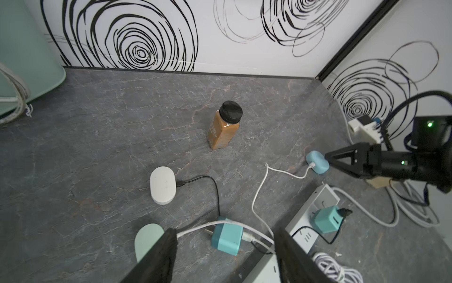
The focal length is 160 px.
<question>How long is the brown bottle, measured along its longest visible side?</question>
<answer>It comes to about 0.109 metres.</answer>
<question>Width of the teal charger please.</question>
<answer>My estimate is 0.047 metres.</answer>
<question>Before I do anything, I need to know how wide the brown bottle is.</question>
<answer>About 0.050 metres.</answer>
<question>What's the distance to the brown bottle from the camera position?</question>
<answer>0.300 metres.</answer>
